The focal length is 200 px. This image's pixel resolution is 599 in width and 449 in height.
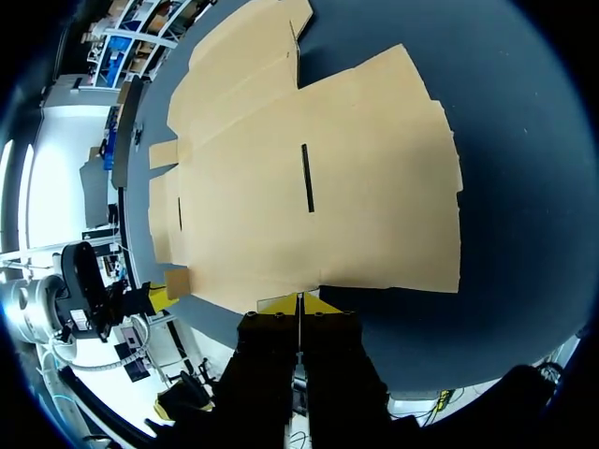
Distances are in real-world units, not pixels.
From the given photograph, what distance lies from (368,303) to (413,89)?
5.16 inches

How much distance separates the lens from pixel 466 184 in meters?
0.07

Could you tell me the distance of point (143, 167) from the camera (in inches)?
13.56

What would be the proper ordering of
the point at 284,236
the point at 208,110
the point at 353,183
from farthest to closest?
the point at 208,110, the point at 284,236, the point at 353,183

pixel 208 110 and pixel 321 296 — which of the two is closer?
pixel 321 296

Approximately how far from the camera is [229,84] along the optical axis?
15.8cm

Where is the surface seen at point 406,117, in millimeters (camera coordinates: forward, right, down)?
(86, 58, -59)

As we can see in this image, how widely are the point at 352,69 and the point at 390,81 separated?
0.03 meters

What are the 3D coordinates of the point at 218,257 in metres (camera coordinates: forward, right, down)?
(0.181, -0.082, 0.032)

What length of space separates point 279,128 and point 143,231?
435mm

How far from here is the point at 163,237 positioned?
9.84 inches

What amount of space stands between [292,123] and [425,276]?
127 millimetres

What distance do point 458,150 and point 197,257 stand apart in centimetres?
25.5

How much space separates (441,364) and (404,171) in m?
0.13

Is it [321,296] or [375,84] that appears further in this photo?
[321,296]

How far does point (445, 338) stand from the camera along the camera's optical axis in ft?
0.27

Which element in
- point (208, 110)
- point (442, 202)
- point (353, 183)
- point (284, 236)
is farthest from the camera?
point (208, 110)

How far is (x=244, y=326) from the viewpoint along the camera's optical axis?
0.07 m

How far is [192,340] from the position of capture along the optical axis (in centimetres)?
215.0

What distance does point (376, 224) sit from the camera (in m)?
0.10

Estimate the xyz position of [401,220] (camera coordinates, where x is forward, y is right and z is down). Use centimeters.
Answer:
(9.5, 5.3, -0.3)

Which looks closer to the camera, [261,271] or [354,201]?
[354,201]

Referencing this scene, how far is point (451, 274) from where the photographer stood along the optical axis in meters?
0.08
